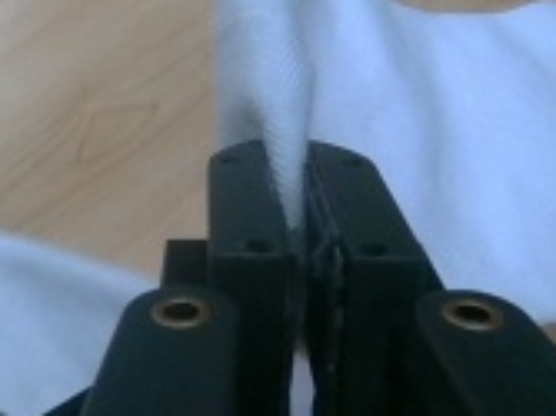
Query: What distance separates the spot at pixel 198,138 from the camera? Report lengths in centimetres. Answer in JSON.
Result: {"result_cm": 21.9}
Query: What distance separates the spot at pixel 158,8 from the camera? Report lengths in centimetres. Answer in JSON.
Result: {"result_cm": 24.8}
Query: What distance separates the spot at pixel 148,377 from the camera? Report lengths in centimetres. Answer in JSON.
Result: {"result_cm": 6.6}
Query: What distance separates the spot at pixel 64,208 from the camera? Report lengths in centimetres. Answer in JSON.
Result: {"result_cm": 20.4}
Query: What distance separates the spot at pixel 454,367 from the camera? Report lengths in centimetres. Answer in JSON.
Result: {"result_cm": 6.9}
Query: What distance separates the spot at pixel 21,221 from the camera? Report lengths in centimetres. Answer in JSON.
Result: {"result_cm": 20.1}
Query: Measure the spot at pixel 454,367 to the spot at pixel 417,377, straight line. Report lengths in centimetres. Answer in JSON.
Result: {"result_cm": 0.8}
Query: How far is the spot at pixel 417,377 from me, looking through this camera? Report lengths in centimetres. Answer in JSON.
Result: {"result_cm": 7.5}
